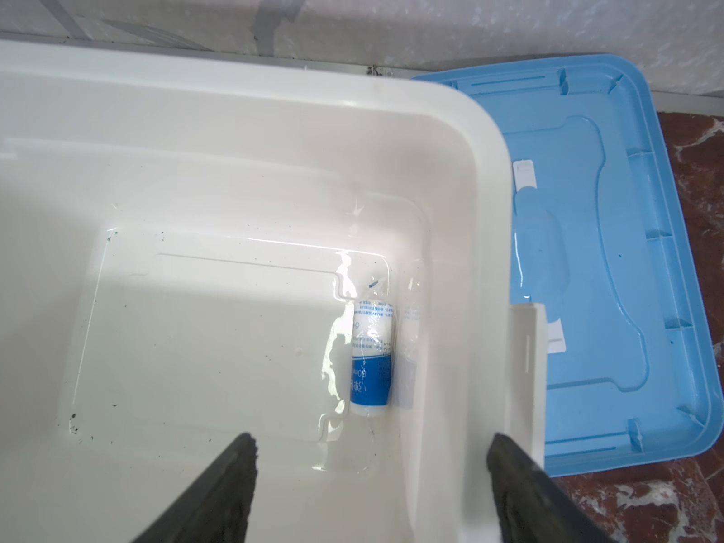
Determine whether a 0.2 meters forward translation of the gripper leaves the fingertips short of the point level with the small white blue-labelled bottle.

no

Someone wants to drag the blue lid to the small white blue-labelled bottle. Do they drag it right or left in the picture?

left

Would the gripper's fingertips stop short of the blue lid on a forward move of 0.4 meters?

no

